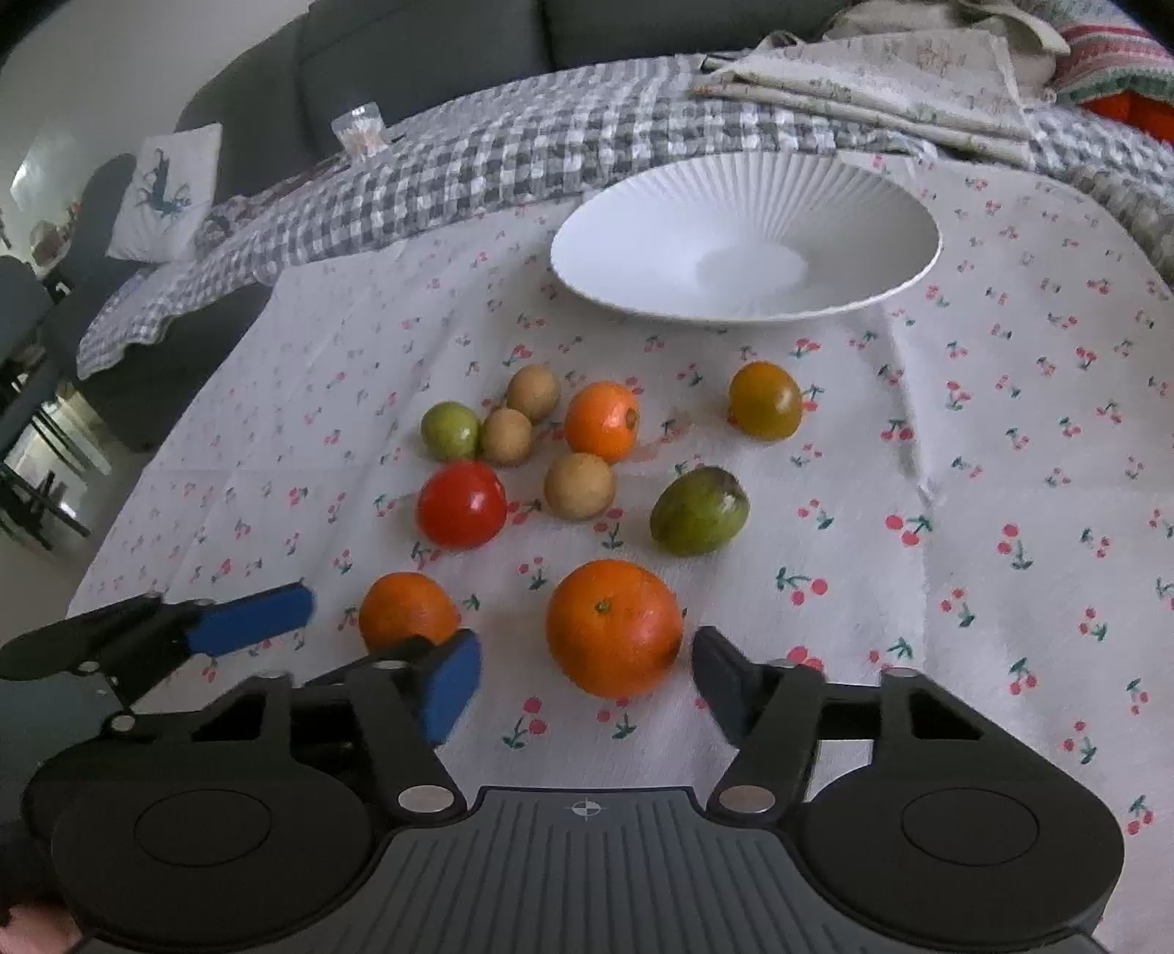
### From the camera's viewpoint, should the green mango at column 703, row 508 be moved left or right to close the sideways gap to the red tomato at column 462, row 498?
Left

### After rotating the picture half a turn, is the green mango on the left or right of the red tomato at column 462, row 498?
Left

